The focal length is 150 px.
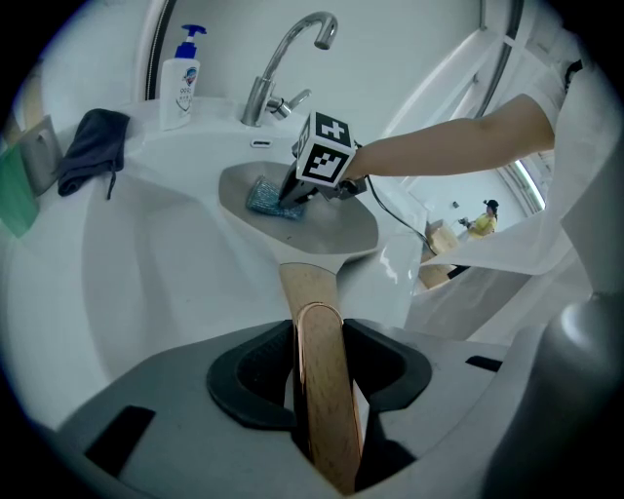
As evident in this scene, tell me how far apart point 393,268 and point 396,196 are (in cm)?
36.9

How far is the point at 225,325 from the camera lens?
0.17m

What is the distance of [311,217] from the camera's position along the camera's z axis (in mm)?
359

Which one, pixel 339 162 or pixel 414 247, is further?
pixel 414 247

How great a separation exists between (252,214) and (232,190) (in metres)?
0.06

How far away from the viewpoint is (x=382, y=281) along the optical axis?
0.582 ft

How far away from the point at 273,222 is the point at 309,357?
27.0 cm

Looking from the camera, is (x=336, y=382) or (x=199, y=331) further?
(x=199, y=331)

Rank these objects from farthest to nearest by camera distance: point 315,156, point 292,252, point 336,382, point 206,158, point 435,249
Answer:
1. point 435,249
2. point 206,158
3. point 315,156
4. point 292,252
5. point 336,382

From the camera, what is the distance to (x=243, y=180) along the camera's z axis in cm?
27.8

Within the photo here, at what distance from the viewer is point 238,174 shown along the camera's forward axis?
0.866ft

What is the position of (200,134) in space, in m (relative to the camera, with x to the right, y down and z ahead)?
(-0.198, -0.195, 0.176)

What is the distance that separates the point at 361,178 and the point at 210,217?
29.9 centimetres

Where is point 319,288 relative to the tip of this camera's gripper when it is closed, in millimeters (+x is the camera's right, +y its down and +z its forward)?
(-5, -21, 3)

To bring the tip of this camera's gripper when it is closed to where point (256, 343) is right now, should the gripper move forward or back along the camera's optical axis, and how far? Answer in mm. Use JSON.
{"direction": "back", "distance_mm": 50}

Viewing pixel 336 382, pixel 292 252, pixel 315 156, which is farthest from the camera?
pixel 315 156

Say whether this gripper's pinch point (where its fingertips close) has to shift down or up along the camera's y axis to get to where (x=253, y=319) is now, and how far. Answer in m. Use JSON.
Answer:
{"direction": "down", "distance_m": 0.047}

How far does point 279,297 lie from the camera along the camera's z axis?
222mm

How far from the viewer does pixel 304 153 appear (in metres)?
0.17

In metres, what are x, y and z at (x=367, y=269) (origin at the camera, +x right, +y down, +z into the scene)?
(0.068, 0.028, 0.188)

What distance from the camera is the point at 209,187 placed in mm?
250

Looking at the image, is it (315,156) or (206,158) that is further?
(206,158)

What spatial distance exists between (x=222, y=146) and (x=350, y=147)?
0.779ft

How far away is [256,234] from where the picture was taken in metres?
0.15

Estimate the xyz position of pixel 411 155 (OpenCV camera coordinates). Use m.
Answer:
(0.131, -0.127, 0.160)

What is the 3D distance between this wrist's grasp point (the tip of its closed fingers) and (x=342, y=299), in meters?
0.04

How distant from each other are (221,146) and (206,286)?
0.25 m
